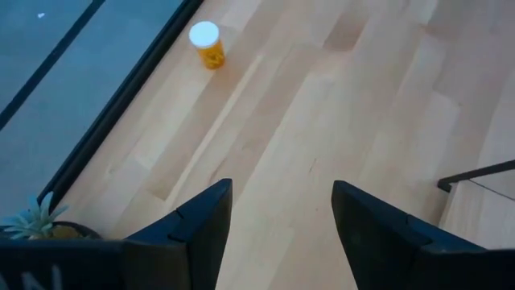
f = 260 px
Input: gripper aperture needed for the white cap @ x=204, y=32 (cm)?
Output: Probably around 4.4 centimeters.
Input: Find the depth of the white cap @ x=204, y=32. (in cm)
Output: Roughly 39.1 centimeters.
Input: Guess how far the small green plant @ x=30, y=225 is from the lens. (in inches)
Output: The camera is 12.0 inches from the small green plant @ x=30, y=225.
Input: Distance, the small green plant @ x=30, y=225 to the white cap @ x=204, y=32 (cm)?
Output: Best guess: 33.6 centimeters.
